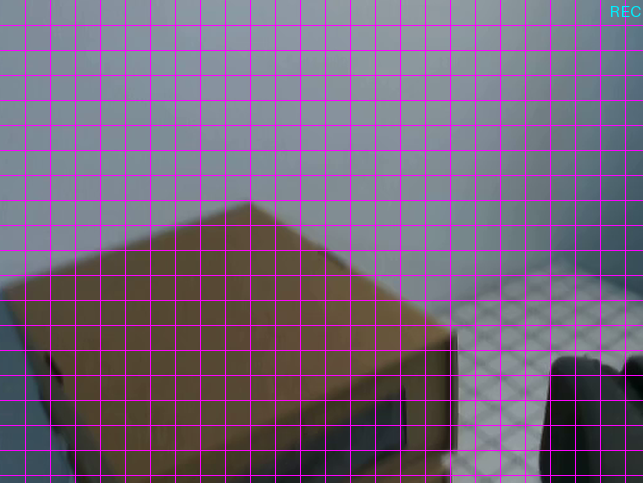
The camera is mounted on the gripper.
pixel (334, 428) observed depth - 59.2 cm
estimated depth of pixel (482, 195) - 103.8 cm
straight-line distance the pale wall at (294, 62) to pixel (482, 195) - 35.9 cm
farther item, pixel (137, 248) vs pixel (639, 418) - pixel (137, 248)
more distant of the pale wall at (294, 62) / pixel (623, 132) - pixel (623, 132)
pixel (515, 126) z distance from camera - 101.7 cm
